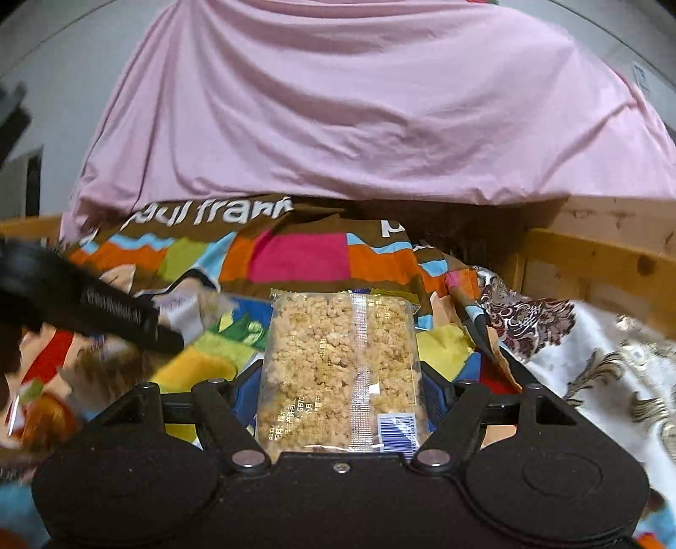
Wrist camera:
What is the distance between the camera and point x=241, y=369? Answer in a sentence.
Measured from the camera, point x=241, y=369 is 32 centimetres away.
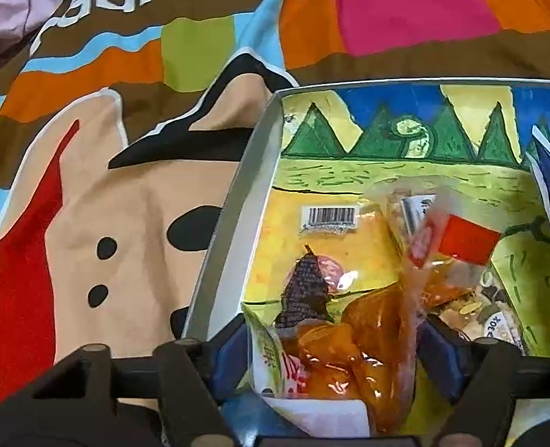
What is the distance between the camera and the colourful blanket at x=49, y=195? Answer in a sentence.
Measured from the camera, the colourful blanket at x=49, y=195 is 25 centimetres away.
